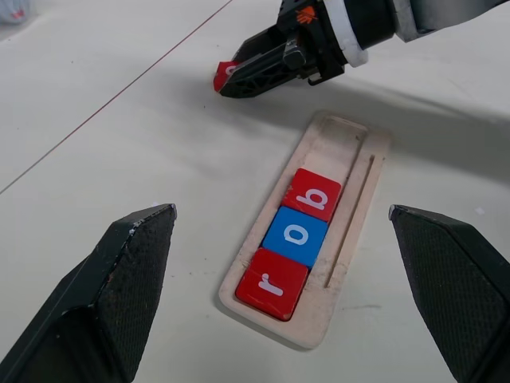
If this photo were flipped vertically, which side would the long pale wooden tray located at 337,148 be on, left or right?
Right.
For a product photo, which of the blue block located at 295,235 or the long pale wooden tray located at 337,148 would need the bigger light tent?
The long pale wooden tray.
Is the arm less likely to bump nearby things while moving the long pale wooden tray located at 337,148 than while moving the blue block located at 295,235?
No.
If the long pale wooden tray located at 337,148 were pushed to the left in the image, would it end up nearer the photo's centre?
Yes.
